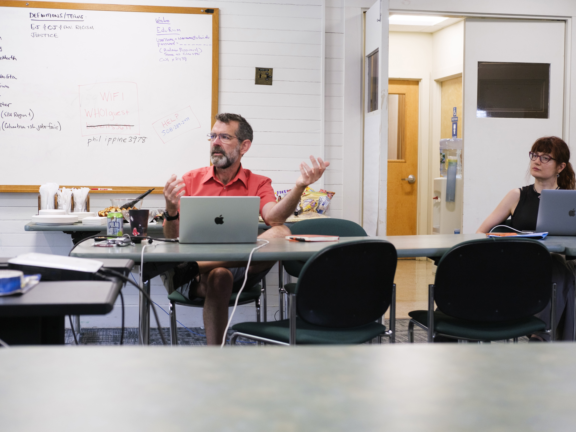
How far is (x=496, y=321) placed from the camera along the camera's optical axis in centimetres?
211

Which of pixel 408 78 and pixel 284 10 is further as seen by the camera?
pixel 408 78

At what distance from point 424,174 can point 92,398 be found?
256 inches

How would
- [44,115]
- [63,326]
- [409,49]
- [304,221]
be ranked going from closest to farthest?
[63,326]
[304,221]
[44,115]
[409,49]

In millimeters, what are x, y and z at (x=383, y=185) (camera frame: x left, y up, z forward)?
(-657, 208, 3700)

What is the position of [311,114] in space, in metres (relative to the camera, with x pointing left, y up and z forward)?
(-0.17, 0.74, 3.93)

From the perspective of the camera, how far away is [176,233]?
8.92 ft

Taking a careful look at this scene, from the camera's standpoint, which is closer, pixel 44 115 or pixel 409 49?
pixel 44 115

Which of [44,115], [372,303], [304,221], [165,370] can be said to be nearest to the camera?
[165,370]

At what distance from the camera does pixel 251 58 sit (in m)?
3.85

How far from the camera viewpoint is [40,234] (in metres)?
3.72

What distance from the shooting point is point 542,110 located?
4395mm

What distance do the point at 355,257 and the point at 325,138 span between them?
232cm

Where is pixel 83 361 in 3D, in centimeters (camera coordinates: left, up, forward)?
(21, -15, 56)

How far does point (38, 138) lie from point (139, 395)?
11.6 feet

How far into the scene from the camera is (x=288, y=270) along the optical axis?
306cm

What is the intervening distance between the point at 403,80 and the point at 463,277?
5156 millimetres

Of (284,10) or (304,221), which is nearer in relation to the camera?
(304,221)

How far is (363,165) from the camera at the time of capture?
410 cm

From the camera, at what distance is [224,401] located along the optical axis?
0.47 meters

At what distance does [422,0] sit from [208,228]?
9.68ft

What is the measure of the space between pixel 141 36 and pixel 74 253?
227 cm

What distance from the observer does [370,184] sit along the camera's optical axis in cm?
390
